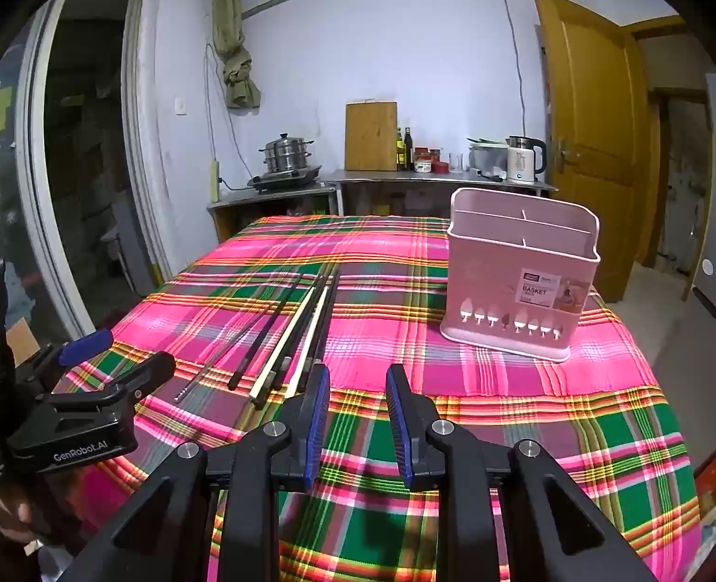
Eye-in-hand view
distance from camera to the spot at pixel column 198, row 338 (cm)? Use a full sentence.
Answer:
Looking through the camera, the spot at pixel column 198, row 338 is about 31.3 cm away.
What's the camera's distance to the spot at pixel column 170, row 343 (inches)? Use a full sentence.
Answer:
From the lens, the spot at pixel column 170, row 343 is about 12.0 in away.
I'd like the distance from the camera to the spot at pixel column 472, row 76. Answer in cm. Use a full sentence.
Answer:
The spot at pixel column 472, row 76 has a depth from the camera of 126.6 cm.
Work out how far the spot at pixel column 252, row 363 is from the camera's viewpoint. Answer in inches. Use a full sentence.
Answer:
The range from the camera to the spot at pixel column 252, row 363 is 10.7 in.
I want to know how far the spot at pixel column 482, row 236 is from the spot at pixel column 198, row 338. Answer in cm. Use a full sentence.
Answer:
The real-world distance between the spot at pixel column 482, row 236 and the spot at pixel column 198, row 338 is approximately 34.2 cm.
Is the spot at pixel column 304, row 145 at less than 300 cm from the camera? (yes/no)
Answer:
Yes.
